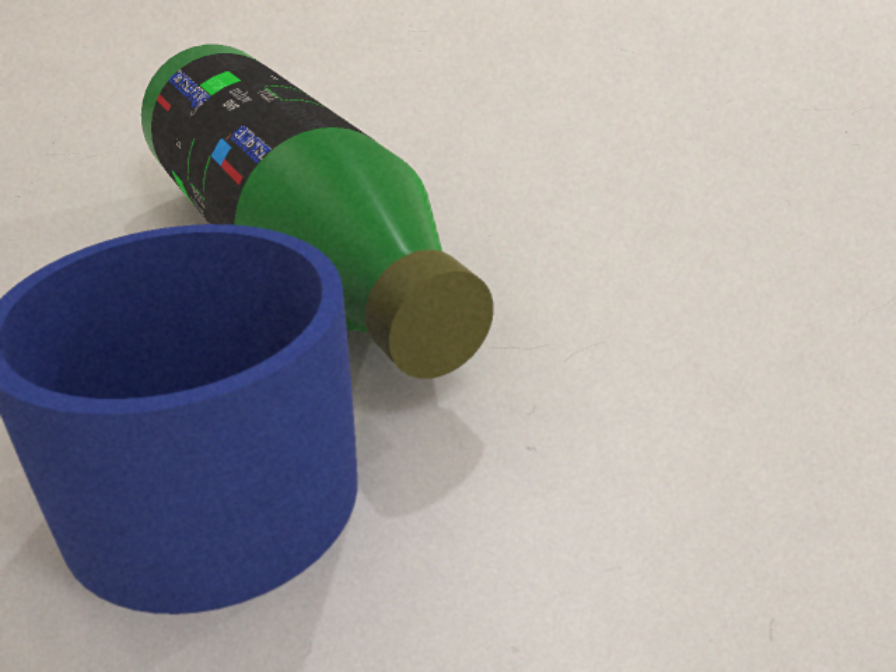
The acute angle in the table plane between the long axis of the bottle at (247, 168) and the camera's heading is 30 deg.
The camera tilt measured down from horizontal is 34 deg.
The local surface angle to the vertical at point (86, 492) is 1 deg.
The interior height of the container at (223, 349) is 0.052m.
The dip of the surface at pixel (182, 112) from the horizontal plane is 50 deg.
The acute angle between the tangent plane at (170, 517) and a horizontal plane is 89 deg.
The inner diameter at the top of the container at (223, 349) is 0.063m.
